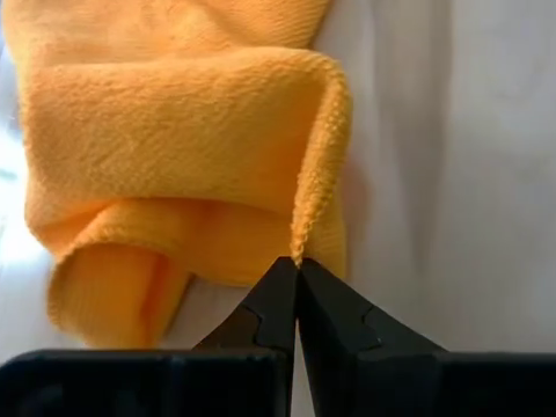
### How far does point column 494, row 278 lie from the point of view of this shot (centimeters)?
11.8 cm from the camera.

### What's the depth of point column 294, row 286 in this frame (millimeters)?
About 84 mm from the camera.

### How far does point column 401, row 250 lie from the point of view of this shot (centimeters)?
Around 12.9 cm.

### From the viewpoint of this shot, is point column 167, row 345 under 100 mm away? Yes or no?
No.

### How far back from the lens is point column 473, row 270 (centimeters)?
The depth is 12.1 cm.

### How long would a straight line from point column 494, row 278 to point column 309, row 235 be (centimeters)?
Just about 6.1 cm.

